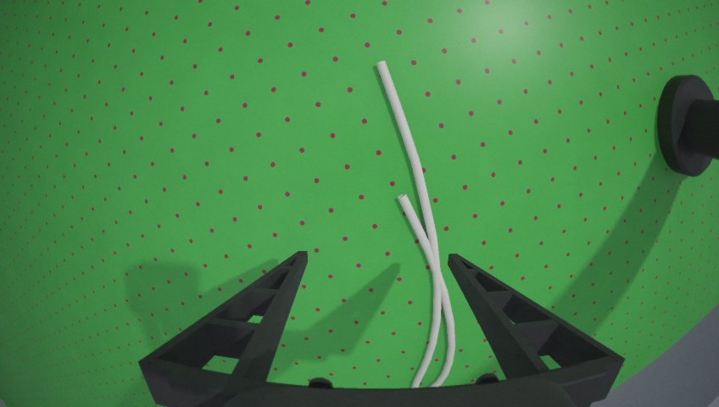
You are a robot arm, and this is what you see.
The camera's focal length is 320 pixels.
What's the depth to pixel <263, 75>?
18.6cm
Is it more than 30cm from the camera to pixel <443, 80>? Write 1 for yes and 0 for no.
0
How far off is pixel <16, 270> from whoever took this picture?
23.7cm
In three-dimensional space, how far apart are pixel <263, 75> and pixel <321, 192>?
8.4cm
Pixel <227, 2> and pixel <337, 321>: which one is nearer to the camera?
pixel <227, 2>
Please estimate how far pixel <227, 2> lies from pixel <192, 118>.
8.2cm
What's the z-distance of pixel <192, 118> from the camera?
19.3cm
